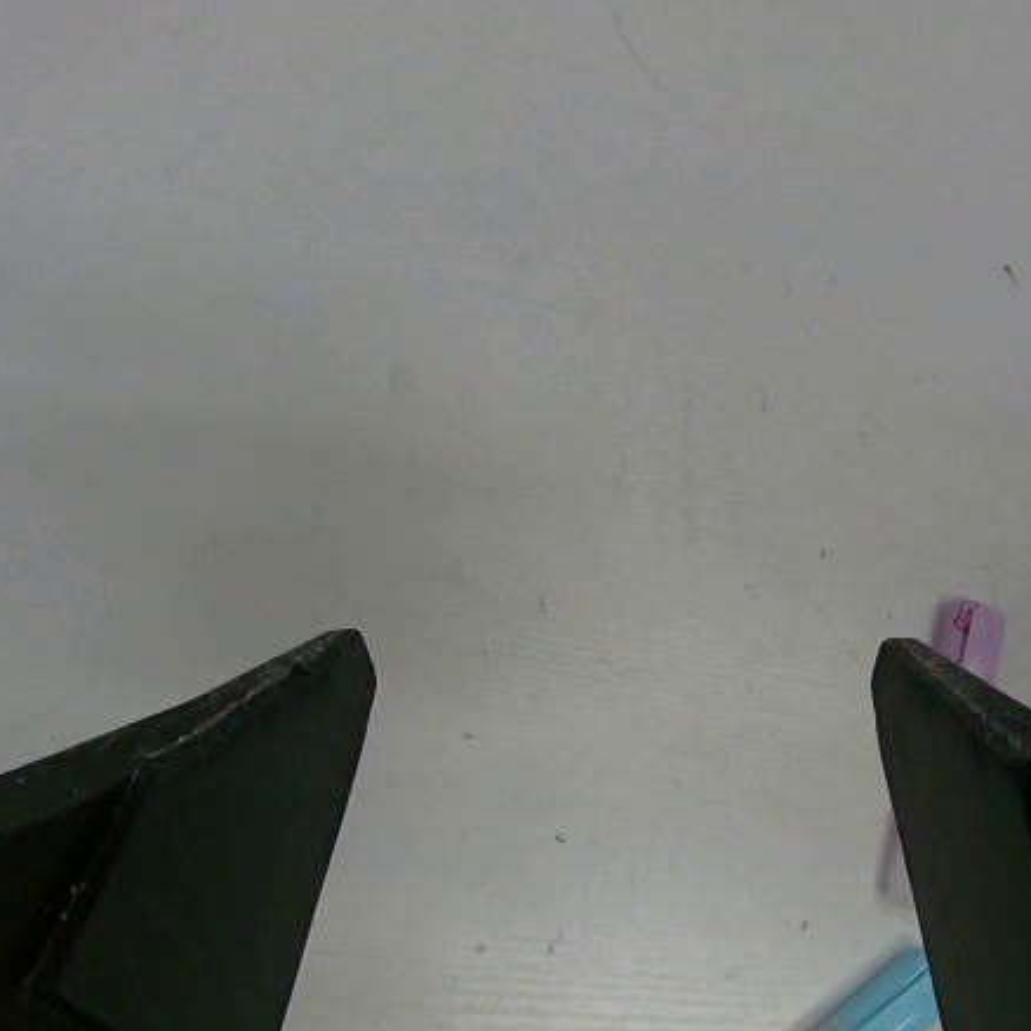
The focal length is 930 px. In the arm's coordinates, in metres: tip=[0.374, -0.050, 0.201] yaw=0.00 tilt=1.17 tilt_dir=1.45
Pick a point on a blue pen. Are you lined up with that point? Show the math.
Blue pen: at (890, 1008)
Spot straight below the gripper: (493, 733)
Offset right in the image ≈ 0.139 m
Offset up in the image ≈ -0.091 m
Image right, in the arm's axes = (cos(yaw), sin(yaw)) = (cos(0.00), sin(0.00)) = (1.000, 0.000)
Image up, in the arm's axes = (-sin(yaw), cos(yaw)) = (0.000, 1.000)
Move = offset right × image right + offset up × image up = 0.139 × (1.000, 0.000) + (-0.091) × (0.000, 1.000) = (0.139, -0.091) m
New position = tip + move = (0.374, -0.050) + (0.139, -0.091) = (0.513, -0.141) m
Distance to move = √(0.139² + (-0.091)²) = 0.166 m
Lined up (within 0.02 m)? 0.166 ≥ 0.02, so no
